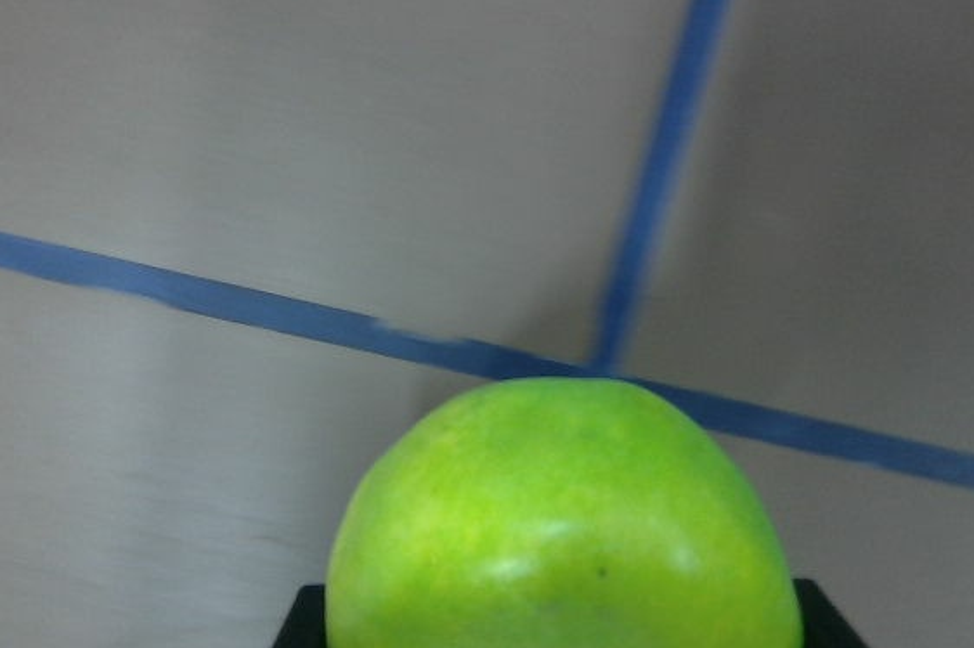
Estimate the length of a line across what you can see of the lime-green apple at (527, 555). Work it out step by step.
Real size ≈ 7.5 cm
Edge pixels: (331, 555), (782, 555)
Size in the image = 782 - 331 = 451 px
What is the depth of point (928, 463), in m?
0.23
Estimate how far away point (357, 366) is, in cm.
22.7
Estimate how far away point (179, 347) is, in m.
0.23
